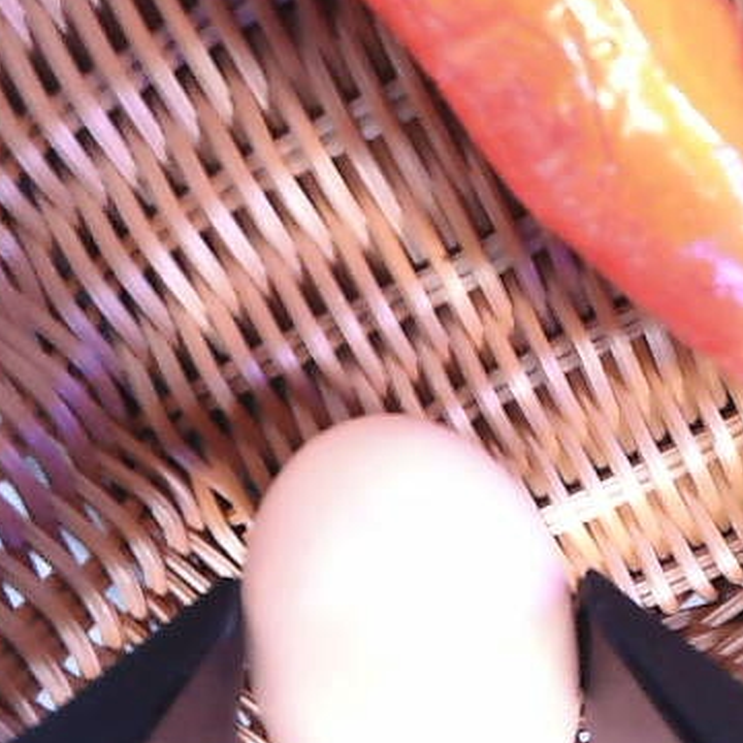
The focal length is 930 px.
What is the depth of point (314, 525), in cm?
11.0
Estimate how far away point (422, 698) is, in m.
0.103
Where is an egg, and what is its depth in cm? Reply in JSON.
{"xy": [409, 599], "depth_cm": 10.5}
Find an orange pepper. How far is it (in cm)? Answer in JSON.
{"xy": [556, 3], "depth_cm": 9.8}
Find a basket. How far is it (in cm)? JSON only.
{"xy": [112, 209], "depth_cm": 13.5}
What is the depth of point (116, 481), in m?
0.141
